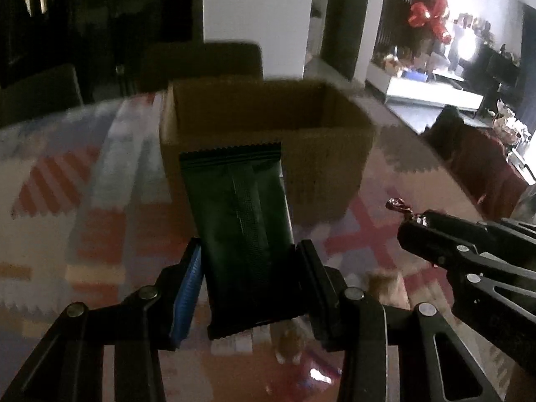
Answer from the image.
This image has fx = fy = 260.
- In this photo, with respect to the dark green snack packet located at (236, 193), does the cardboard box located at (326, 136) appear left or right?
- Right.
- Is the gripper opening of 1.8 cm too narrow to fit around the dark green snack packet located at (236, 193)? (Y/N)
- Y.
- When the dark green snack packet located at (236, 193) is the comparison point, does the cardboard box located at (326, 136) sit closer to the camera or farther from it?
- Farther.
